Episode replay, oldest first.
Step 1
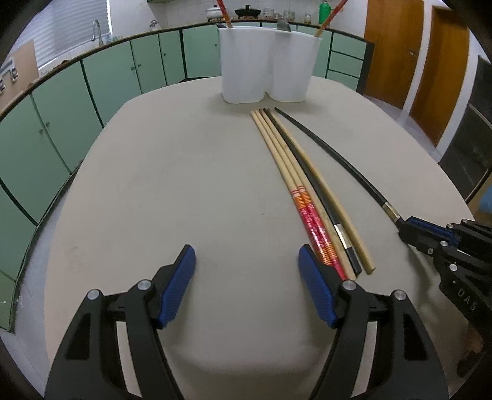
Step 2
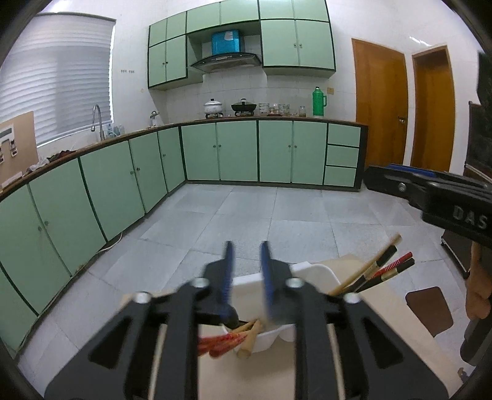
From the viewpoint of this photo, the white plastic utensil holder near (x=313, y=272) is 9 inches away.
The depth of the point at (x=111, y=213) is 46 inches.
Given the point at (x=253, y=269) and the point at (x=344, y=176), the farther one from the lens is the point at (x=344, y=176).
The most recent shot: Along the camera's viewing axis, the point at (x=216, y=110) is 82 inches out.
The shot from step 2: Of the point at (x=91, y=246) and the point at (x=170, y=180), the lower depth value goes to the point at (x=91, y=246).
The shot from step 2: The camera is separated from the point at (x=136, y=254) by 44 inches.
